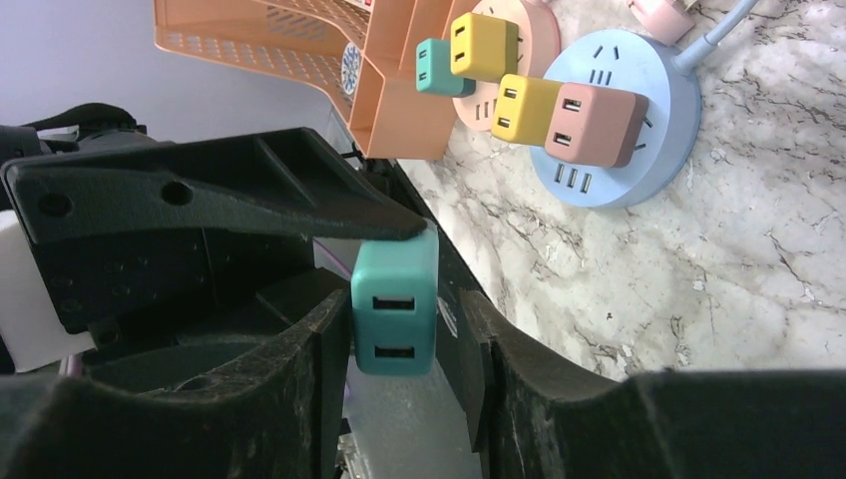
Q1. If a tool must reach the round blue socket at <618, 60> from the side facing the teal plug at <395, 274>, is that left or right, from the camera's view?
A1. left

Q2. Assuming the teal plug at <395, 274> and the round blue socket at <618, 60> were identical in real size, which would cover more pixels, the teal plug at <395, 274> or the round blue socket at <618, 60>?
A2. the teal plug

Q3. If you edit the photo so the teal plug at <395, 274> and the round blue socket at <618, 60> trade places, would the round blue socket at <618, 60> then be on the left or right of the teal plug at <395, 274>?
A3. left

